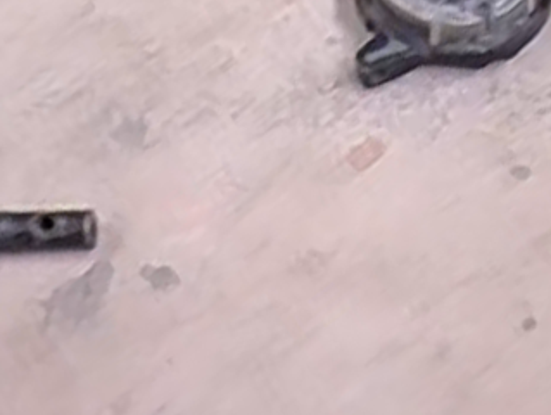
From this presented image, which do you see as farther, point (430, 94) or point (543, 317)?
point (430, 94)

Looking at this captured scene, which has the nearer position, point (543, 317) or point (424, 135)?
point (543, 317)

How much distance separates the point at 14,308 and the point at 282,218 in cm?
16.9

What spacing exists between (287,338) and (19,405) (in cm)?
15.7

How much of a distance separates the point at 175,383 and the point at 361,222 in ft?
0.497

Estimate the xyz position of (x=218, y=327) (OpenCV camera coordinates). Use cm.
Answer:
(-3.4, 7.1, 74.2)

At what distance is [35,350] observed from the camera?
0.742 meters

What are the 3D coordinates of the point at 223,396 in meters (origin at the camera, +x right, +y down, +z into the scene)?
(-0.030, 0.108, 0.718)

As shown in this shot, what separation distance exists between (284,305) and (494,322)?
126 millimetres

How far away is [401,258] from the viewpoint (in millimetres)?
757

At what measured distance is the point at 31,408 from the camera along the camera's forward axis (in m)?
0.723

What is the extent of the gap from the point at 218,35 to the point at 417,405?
303 millimetres

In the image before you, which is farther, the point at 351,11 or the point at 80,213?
the point at 351,11

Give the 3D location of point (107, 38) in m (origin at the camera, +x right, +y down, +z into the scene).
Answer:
(-0.112, -0.113, 0.871)

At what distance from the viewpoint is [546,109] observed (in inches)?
31.95

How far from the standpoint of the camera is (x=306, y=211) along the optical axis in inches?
30.67

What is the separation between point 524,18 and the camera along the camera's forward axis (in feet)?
2.724

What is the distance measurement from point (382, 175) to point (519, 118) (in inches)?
3.93

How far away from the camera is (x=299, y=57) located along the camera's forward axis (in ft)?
2.787

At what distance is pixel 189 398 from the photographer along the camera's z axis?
71.9 cm

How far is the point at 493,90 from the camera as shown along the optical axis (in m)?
0.822
